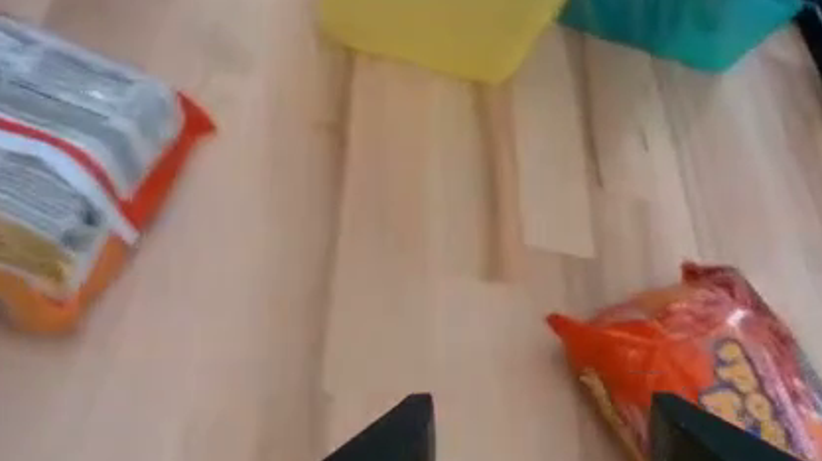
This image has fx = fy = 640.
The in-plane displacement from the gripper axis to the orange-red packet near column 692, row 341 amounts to 7.7 cm right and 5.5 cm down.
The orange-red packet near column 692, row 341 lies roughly 18.2 cm from the fingertips.
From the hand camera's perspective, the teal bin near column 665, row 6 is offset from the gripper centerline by 9.3 cm up.
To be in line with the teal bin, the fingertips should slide 10.4 cm right.
